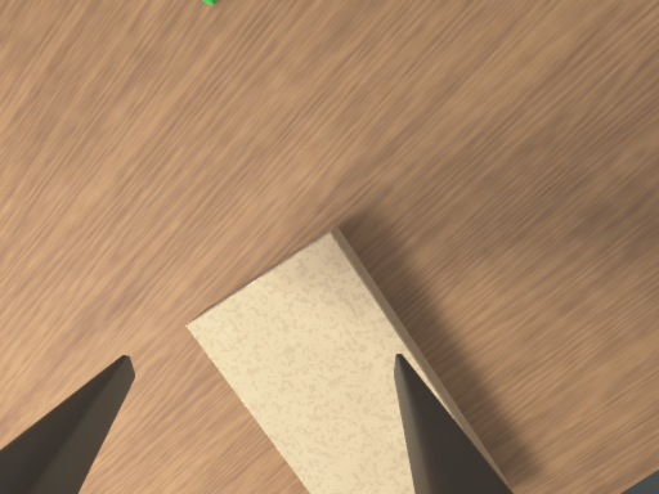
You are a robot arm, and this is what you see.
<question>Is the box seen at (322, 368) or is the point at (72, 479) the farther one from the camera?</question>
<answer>The box seen at (322, 368)</answer>
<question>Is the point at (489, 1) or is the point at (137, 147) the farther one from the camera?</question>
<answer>The point at (137, 147)</answer>
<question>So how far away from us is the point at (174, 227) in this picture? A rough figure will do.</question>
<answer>About 23 cm</answer>
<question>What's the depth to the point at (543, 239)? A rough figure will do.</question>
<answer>About 21 cm</answer>
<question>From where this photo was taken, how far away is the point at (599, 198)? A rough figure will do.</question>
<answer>About 20 cm</answer>
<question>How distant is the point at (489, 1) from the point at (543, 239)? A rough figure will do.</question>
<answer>About 12 cm</answer>
